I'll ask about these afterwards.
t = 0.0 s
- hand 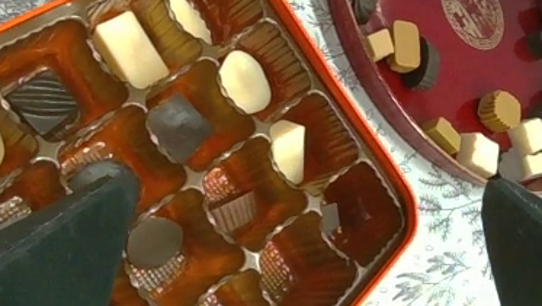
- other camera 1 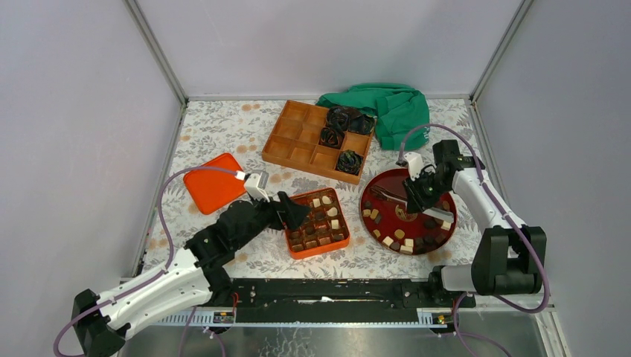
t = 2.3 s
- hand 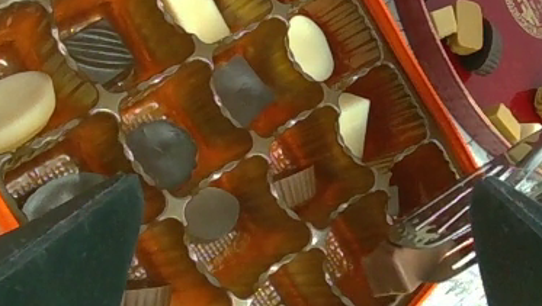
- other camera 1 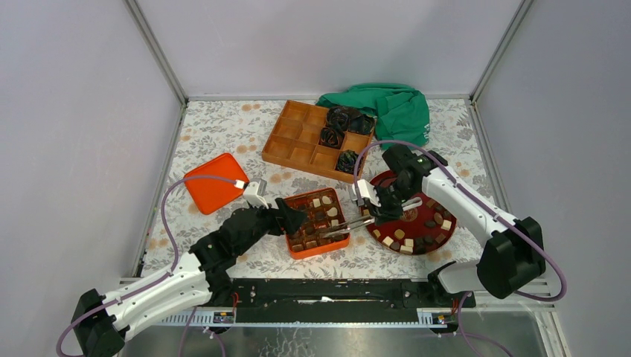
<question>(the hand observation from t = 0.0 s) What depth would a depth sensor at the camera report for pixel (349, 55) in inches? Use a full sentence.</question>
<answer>The distance from the camera to pixel (349, 55) comes out to 15 inches.</answer>
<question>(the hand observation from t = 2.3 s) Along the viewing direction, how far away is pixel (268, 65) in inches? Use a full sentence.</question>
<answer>The camera is separated from pixel (268, 65) by 11 inches.</answer>
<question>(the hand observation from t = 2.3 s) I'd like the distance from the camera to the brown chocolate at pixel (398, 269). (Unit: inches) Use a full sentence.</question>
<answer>In camera coordinates, the brown chocolate at pixel (398, 269) has a depth of 10 inches.</answer>
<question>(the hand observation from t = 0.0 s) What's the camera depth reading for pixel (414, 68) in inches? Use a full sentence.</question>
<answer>Pixel (414, 68) sits 16 inches from the camera.</answer>
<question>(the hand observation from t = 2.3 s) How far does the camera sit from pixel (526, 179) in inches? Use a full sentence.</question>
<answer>The distance from the camera to pixel (526, 179) comes out to 9 inches.</answer>
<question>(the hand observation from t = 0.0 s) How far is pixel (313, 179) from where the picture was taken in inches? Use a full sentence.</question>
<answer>Looking through the camera, pixel (313, 179) is about 13 inches away.</answer>
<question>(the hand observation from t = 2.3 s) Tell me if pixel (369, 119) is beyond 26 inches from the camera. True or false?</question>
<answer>false</answer>
